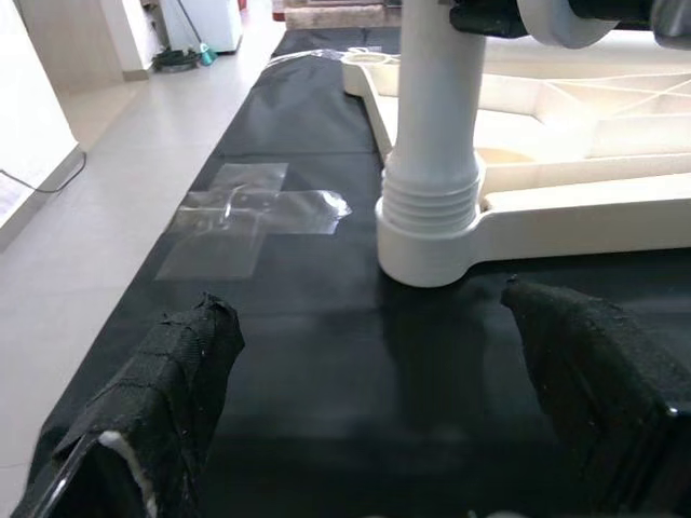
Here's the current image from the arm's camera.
[request] Quick one: depth of the spot at (353, 276)?
[reply] 0.279 m.
[request] Quick one: depth of the spot at (473, 154)?
[reply] 0.231 m.
[request] Quick one: depth of the spot at (451, 118)?
[reply] 0.211 m.
[request] Quick one: depth of the spot at (176, 430)?
[reply] 0.070 m.
[request] Quick one: depth of the spot at (469, 125)?
[reply] 0.218 m.
[request] Quick one: depth of the spot at (460, 392)?
[reply] 0.209 m.
[request] How far back from the lens is the spot at (591, 33)?
[reply] 0.147 m.
